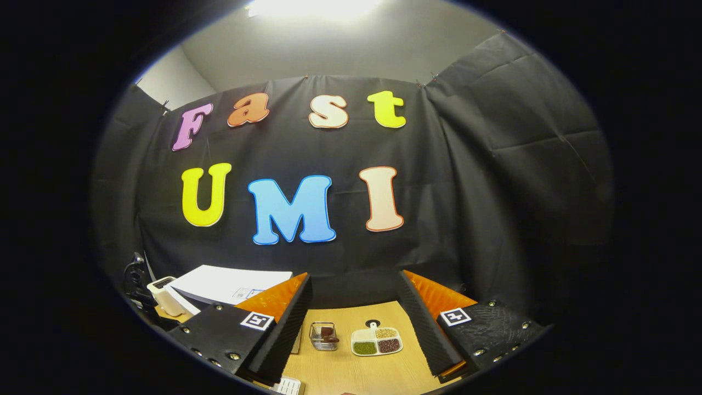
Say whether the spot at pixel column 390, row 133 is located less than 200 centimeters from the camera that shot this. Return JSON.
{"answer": true}
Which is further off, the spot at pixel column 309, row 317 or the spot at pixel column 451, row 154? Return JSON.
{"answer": "spot at pixel column 451, row 154"}
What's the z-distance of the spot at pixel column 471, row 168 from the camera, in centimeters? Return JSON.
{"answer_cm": 61.5}
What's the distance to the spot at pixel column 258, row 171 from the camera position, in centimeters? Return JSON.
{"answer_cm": 63.7}
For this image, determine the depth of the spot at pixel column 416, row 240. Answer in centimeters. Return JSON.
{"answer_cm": 71.8}
